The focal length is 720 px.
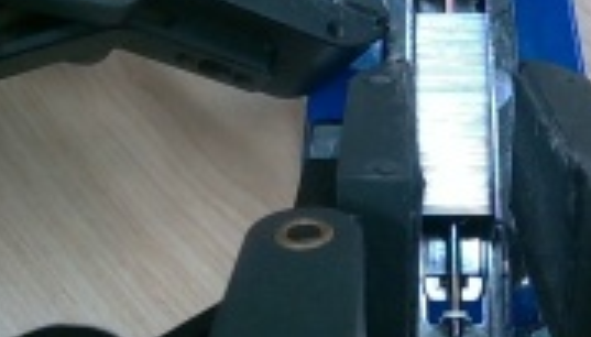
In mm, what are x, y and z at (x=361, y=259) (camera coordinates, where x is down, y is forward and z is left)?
(8, 65, -6)

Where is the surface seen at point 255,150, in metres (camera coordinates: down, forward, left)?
(-0.004, 0.155, 0.008)

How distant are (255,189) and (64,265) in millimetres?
40

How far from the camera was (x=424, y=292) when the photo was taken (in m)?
0.10

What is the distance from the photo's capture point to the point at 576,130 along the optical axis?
7.4 cm

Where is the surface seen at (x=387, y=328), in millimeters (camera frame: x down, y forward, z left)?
(16, 74, -10)

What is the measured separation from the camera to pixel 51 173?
0.16 metres

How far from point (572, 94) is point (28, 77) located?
0.419 feet

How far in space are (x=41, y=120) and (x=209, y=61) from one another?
60mm

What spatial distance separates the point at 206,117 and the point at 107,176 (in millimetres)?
23

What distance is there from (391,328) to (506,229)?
0.03 m

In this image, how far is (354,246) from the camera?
66mm

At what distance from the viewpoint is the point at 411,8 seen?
11.5 cm

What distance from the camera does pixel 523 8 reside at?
141 millimetres

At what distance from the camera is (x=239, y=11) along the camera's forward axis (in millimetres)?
115

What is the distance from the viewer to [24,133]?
16.5cm

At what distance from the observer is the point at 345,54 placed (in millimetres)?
125
